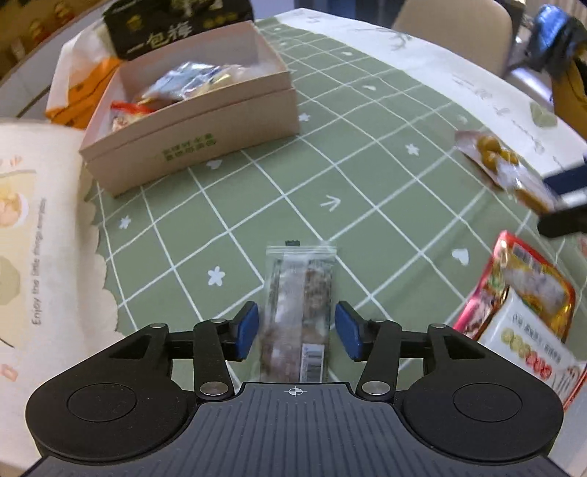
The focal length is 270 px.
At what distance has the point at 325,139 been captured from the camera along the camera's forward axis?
0.24 metres

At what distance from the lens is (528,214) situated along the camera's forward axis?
0.19 m

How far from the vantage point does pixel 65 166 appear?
0.21 meters

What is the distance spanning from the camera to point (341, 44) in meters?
0.35

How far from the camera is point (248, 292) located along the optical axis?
0.594 feet

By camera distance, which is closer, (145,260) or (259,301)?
(259,301)

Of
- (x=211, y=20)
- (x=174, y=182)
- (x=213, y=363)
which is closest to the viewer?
(x=213, y=363)

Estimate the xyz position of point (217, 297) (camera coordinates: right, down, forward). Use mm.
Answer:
(-53, 37, 181)

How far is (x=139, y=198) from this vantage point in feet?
0.75

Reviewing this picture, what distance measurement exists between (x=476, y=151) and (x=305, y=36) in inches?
13.79

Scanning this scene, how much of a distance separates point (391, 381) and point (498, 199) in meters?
0.22

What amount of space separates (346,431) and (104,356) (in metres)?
0.07

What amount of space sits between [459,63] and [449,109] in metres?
0.16

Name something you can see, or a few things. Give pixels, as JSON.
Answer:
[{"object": "clear-wrapped brown snack bar", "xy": [298, 312]}]

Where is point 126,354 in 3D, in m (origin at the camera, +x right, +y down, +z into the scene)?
(-0.055, 0.036, 0.071)

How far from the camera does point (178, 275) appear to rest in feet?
0.62

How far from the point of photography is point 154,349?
73mm

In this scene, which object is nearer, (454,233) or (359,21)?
(454,233)
